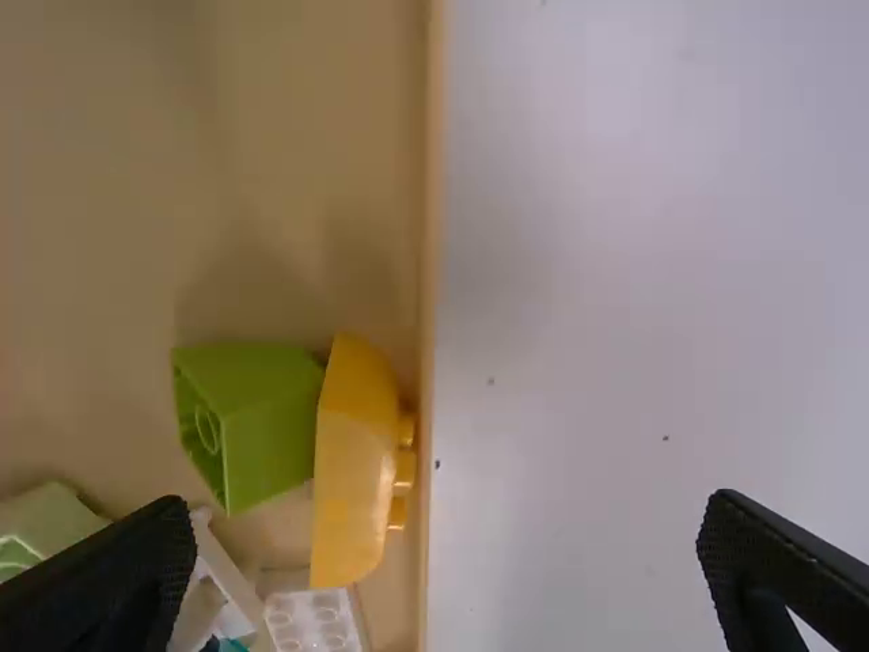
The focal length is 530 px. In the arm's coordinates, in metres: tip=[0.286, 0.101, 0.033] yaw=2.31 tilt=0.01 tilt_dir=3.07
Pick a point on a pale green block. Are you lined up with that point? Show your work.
Pale green block: pixel (48, 527)
Spot straight below the gripper: (446, 357)
Gap right in the image ~ -0.113 m
Gap up in the image ~ -0.041 m
Image right, in the arm's axes = (cos(yaw), sin(yaw)) = (cos(2.31), sin(2.31)) = (-0.674, 0.739)
Image up, in the arm's axes = (-sin(yaw), cos(yaw)) = (-0.739, -0.674)
Move = gap right * image right + gap up * image up = -0.113 * (-0.674, 0.739) + (-0.041) * (-0.739, -0.674) = (0.106, -0.056) m
New position = tip + move = (0.286, 0.101) + (0.106, -0.056) = (0.392, 0.045) m
Distance to move = sqrt(0.106**2 + (-0.056)**2) = 0.120 m
Lined up (within 0.02 m)? 0.120 >= 0.02, so no
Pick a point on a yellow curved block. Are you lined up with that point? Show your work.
Yellow curved block: pixel (355, 469)
Spot straight below the gripper: (446, 357)
Gap right in the image ~ -0.022 m
Gap up in the image ~ -0.012 m
Image right, in the arm's axes = (cos(yaw), sin(yaw)) = (cos(2.31), sin(2.31)) = (-0.674, 0.739)
Image up, in the arm's axes = (-sin(yaw), cos(yaw)) = (-0.739, -0.674)
Move = gap right * image right + gap up * image up = -0.022 * (-0.674, 0.739) + (-0.012) * (-0.739, -0.674) = (0.024, -0.008) m
New position = tip + move = (0.286, 0.101) + (0.024, -0.008) = (0.310, 0.093) m
Distance to move = sqrt(0.024**2 + (-0.008)**2) = 0.025 m
Lined up (within 0.02 m)? 0.025 >= 0.02, so no
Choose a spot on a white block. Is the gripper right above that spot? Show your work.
White block: pixel (310, 624)
Spot straight below the gripper: (446, 357)
Gap right in the image ~ -0.050 m
Gap up in the image ~ -0.107 m
Image right, in the arm's axes = (cos(yaw), sin(yaw)) = (cos(2.31), sin(2.31)) = (-0.674, 0.739)
Image up, in the arm's axes = (-sin(yaw), cos(yaw)) = (-0.739, -0.674)
Move = gap right * image right + gap up * image up = -0.050 * (-0.674, 0.739) + (-0.107) * (-0.739, -0.674) = (0.113, 0.035) m
New position = tip + move = (0.286, 0.101) + (0.113, 0.035) = (0.399, 0.136) m
Distance to move = sqrt(0.113**2 + 0.035**2) = 0.118 m
Lined up (within 0.02 m)? 0.118 >= 0.02, so no
